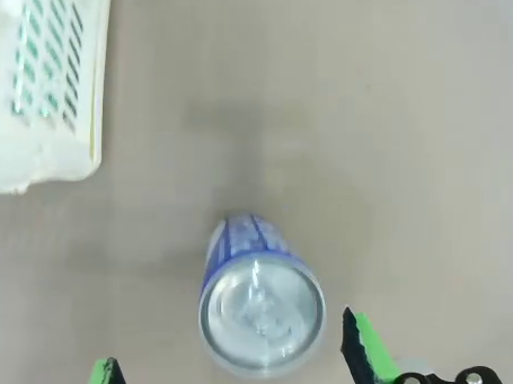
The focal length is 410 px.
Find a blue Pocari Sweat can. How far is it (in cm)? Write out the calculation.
Pixel: (262, 311)
Edges: (201, 295), (323, 295)
Size in the image = 323 − 201 = 122 px
Actual size ≈ 4.8 cm
Depth = focal length × actual size ÷ size in the image = 410 × 4.8 ÷ 122 = 16.1 cm
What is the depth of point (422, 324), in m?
0.293
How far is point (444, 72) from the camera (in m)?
0.259
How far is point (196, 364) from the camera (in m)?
0.305
